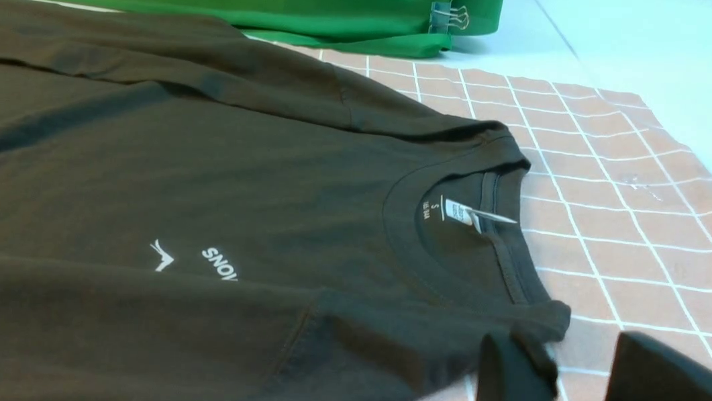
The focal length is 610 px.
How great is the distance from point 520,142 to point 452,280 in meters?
0.21

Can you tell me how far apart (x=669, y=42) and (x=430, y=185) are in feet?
1.87

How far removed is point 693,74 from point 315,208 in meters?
0.56

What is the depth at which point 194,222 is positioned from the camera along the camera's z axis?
0.38m

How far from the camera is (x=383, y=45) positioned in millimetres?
664

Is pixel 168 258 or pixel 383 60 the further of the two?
pixel 383 60

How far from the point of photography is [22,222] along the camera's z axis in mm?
354

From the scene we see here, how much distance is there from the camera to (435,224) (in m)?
0.41

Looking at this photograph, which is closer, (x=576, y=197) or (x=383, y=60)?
(x=576, y=197)

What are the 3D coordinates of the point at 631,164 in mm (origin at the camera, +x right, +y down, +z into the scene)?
(233, -30, 523)

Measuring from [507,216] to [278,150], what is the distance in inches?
6.84

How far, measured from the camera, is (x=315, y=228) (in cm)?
38.8

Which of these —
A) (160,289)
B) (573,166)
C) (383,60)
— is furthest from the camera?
(383,60)

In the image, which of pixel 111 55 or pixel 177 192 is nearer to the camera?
pixel 177 192

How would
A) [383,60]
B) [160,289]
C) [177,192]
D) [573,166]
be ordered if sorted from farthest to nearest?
[383,60] > [573,166] > [177,192] > [160,289]

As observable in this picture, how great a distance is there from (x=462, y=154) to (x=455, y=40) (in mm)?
290

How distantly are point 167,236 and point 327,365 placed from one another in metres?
0.13

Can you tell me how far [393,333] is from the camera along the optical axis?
1.045 ft

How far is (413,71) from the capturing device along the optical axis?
631mm

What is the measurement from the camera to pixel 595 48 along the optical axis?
77.1 centimetres

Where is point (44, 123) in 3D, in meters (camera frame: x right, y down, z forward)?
(-0.225, -0.056, 0.439)

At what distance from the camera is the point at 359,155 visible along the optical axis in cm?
46.8

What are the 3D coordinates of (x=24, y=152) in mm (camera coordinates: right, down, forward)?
(-225, -33, 412)
